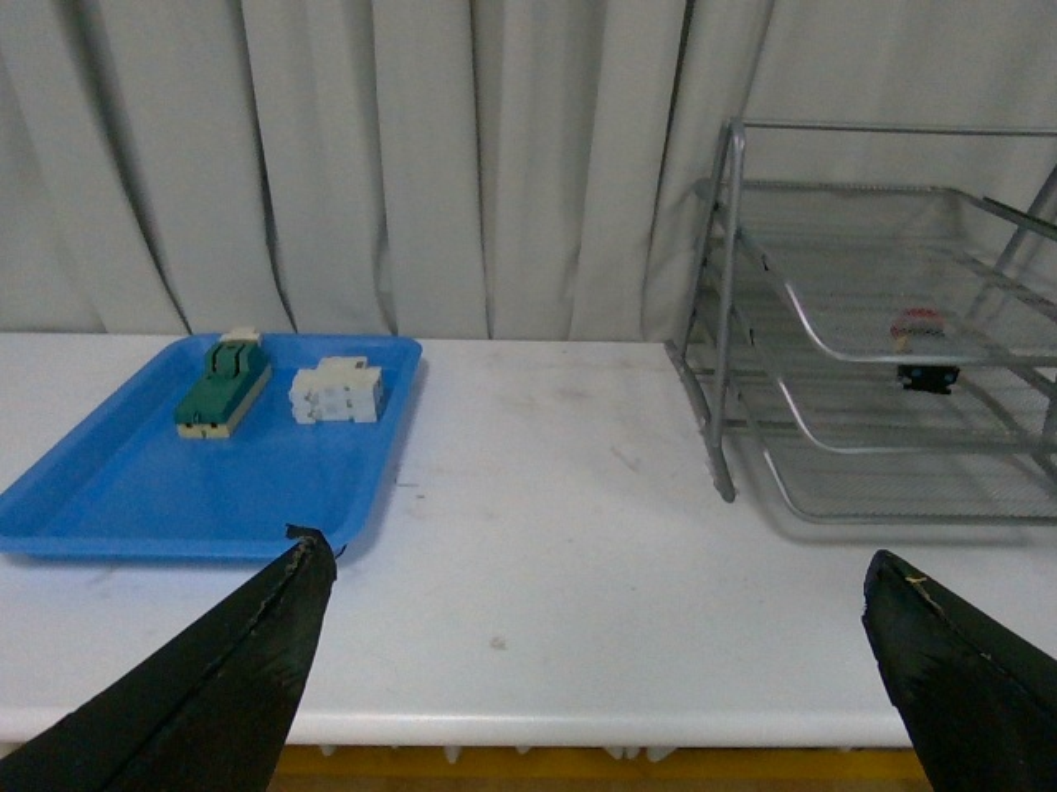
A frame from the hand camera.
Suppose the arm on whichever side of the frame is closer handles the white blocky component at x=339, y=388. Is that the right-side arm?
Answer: No
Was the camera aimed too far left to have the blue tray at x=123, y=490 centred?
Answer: No
